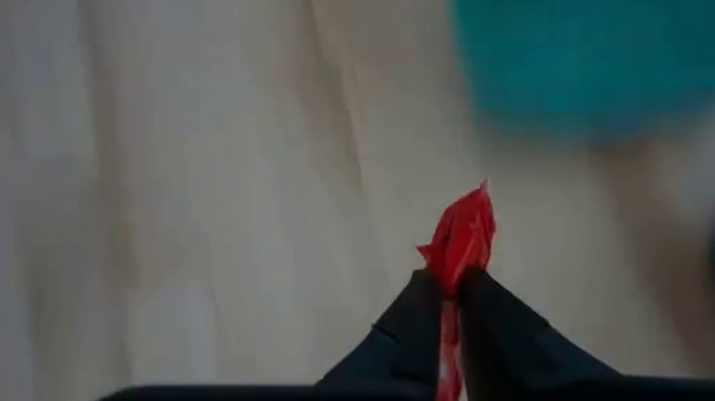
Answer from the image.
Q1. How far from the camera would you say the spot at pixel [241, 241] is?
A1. 0.234m

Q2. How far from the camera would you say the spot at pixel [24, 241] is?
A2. 0.254m

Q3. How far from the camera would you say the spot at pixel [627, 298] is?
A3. 0.196m

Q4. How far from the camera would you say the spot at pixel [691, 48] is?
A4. 0.219m

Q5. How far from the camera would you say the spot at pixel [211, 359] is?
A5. 0.221m

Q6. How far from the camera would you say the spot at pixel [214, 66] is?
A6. 0.263m

